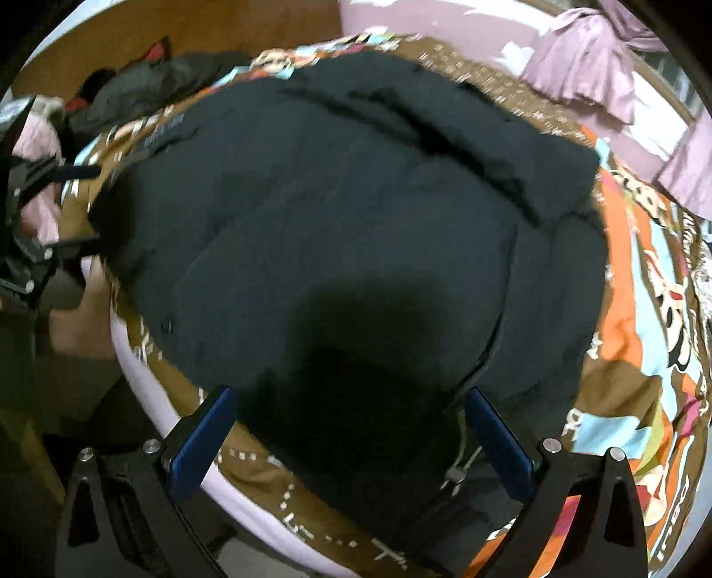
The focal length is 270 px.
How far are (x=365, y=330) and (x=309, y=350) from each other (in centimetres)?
4.0

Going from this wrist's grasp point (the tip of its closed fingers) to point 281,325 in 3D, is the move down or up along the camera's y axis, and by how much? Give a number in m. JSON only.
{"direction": "up", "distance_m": 0.025}

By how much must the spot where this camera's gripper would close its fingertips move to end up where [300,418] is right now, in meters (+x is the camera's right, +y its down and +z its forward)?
(-0.035, 0.035, 0.038)

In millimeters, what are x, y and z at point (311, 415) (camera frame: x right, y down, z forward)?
(-26, 69, 167)

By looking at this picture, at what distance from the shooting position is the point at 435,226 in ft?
0.677

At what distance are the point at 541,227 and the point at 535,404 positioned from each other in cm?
15.6

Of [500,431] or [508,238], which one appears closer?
[500,431]

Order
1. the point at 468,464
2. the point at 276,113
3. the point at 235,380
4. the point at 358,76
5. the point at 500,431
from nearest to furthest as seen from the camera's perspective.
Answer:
the point at 500,431 → the point at 468,464 → the point at 235,380 → the point at 276,113 → the point at 358,76

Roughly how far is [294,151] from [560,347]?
282 millimetres

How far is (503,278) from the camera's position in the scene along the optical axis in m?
0.192

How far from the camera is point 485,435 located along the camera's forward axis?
90 mm

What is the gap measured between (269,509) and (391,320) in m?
0.163

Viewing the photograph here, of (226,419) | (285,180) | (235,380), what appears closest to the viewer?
(226,419)

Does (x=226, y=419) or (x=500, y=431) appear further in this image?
(x=226, y=419)

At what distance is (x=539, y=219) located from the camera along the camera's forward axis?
19.8 cm

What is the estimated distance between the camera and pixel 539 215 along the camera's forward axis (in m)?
0.197

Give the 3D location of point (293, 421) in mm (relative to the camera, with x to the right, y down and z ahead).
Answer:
(-39, 74, 166)

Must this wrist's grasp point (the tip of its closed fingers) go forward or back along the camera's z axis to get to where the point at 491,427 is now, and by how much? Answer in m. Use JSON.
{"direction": "back", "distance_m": 0.044}

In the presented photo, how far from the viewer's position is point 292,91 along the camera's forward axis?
0.270 metres

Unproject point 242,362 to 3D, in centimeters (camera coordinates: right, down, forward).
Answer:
(-7.5, 3.7, 17.6)

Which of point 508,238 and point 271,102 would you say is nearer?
point 508,238

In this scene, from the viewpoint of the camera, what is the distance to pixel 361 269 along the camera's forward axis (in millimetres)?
195

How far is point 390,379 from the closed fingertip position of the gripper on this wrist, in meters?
0.051

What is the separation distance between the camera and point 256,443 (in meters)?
0.164

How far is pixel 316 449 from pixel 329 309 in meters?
0.095

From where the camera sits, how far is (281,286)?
190mm

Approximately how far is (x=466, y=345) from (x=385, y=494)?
0.378 feet
